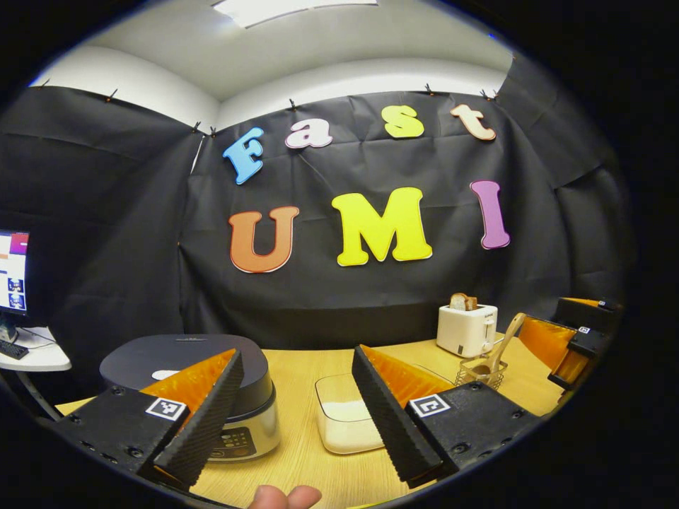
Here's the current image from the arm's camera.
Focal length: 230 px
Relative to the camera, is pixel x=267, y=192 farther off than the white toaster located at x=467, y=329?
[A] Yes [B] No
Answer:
[A]
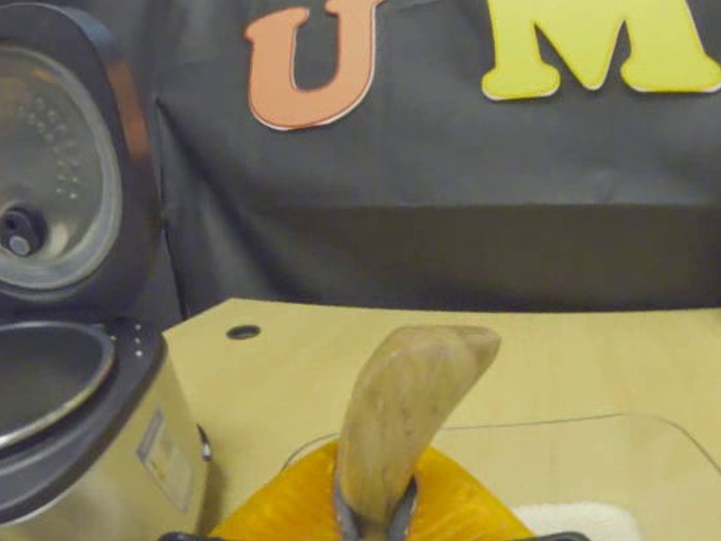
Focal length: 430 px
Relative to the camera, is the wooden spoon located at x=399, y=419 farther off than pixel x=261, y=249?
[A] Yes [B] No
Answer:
[B]
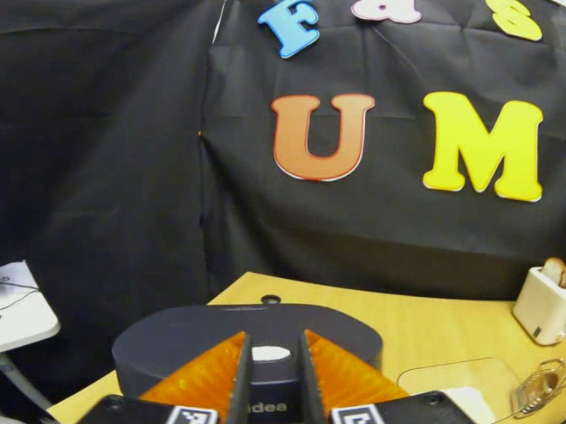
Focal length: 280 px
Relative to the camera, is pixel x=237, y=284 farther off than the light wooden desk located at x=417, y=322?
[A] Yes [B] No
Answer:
[A]
